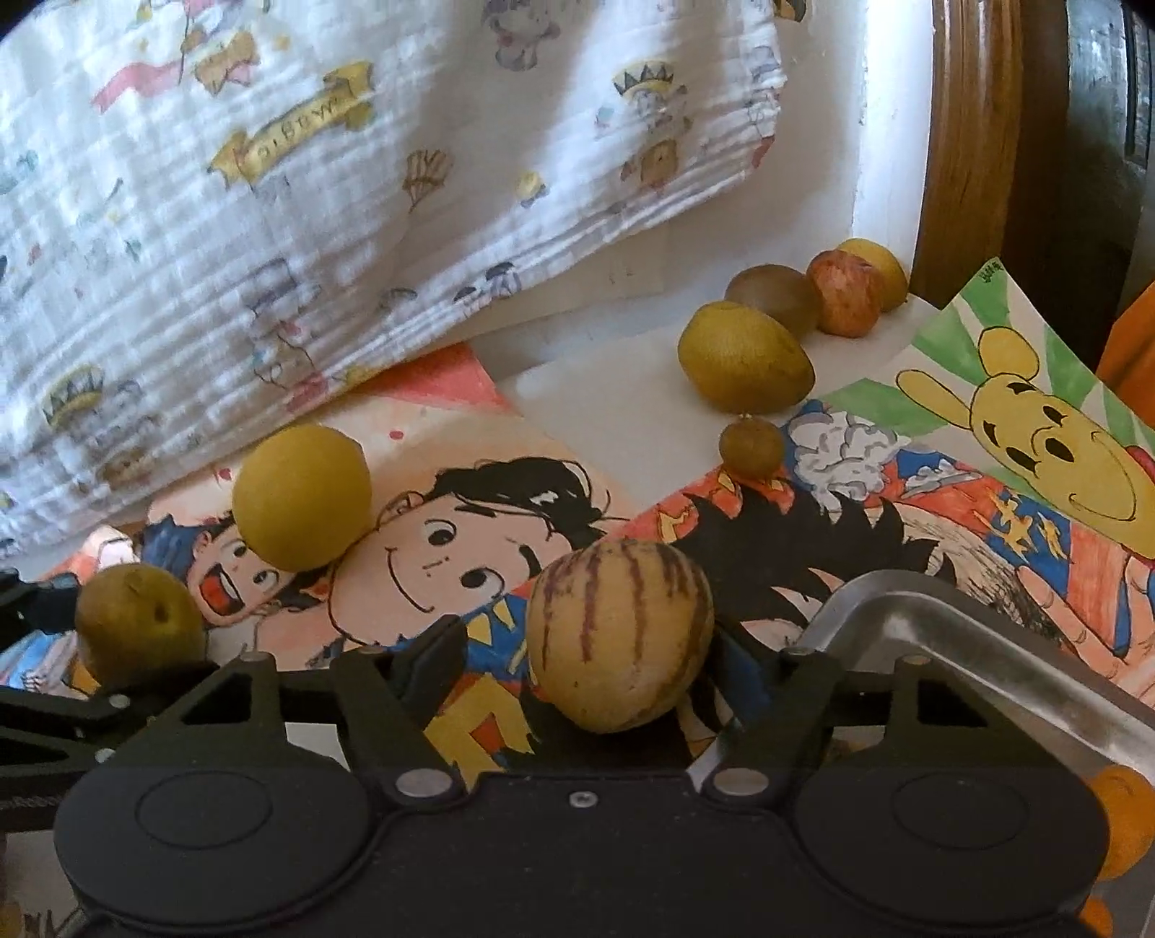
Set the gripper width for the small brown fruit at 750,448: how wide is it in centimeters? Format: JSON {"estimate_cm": 3}
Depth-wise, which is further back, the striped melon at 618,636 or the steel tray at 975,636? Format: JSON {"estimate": "steel tray"}
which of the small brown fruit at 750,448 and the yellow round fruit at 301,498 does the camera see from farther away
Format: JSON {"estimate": "small brown fruit"}
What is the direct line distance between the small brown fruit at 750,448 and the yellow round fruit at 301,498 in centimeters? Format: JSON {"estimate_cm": 18}
